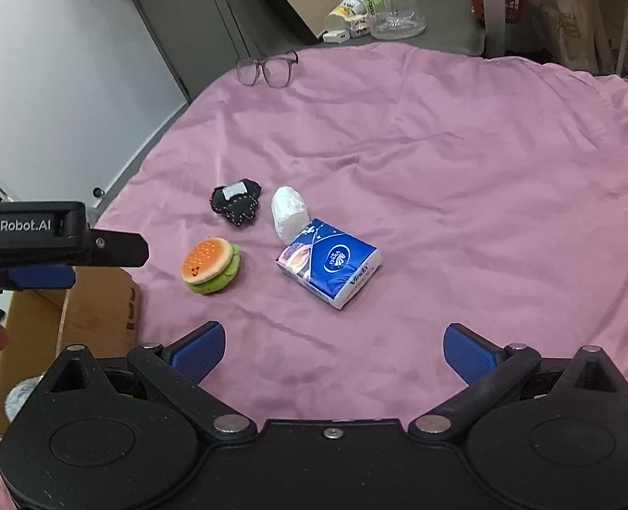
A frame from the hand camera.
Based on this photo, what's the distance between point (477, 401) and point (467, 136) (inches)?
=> About 12.9 in.
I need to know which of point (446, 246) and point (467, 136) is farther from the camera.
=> Point (467, 136).
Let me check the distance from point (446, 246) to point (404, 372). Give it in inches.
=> About 4.2 in.
